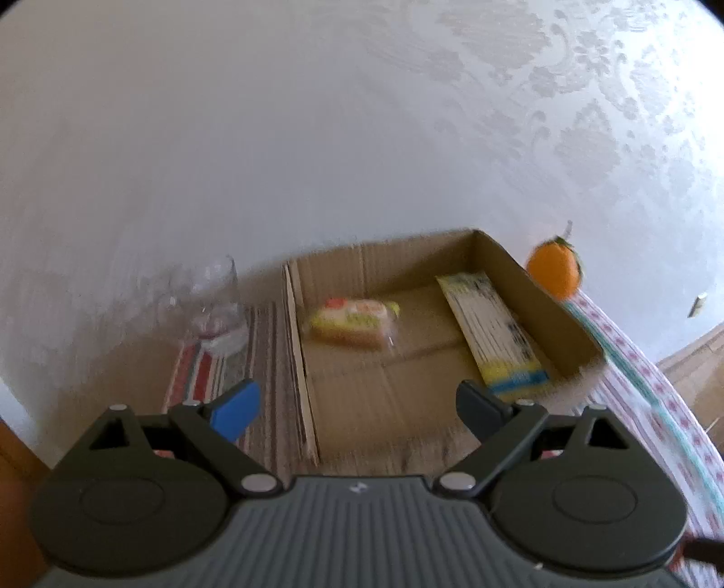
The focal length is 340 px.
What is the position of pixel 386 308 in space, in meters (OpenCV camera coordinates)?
(0.029, 0.005, 0.356)

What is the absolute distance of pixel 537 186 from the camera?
1.287 feet

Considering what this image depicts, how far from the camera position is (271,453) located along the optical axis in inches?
10.38

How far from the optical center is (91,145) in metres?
0.27

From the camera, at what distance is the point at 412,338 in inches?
13.71

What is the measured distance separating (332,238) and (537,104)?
1.044 ft

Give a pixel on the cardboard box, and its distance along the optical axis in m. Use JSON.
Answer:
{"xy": [533, 281], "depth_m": 0.310}

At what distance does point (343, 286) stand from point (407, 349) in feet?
0.39

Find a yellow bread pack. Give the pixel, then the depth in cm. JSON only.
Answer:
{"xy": [351, 318], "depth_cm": 34.4}

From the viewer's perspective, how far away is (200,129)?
11.61 inches

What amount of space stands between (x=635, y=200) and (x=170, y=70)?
713 millimetres

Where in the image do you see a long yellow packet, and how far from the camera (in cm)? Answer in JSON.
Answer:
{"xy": [492, 334], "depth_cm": 31.7}

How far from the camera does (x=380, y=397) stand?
0.29 metres

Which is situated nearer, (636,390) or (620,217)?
(636,390)

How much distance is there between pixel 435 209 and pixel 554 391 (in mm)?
263

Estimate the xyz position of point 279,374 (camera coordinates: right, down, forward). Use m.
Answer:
(-0.083, 0.074, 0.340)

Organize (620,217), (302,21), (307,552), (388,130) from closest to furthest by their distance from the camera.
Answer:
1. (307,552)
2. (302,21)
3. (388,130)
4. (620,217)

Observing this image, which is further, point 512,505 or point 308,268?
point 308,268

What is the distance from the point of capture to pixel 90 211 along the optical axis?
12.18 inches

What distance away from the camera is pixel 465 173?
37.3 cm
